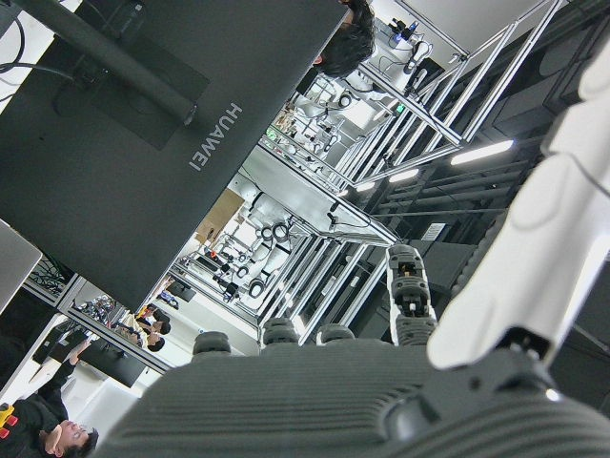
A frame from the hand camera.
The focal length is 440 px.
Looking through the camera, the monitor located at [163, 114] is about 608 millimetres away.
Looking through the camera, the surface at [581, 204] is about 77 millimetres away.
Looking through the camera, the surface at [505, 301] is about 77 millimetres away.
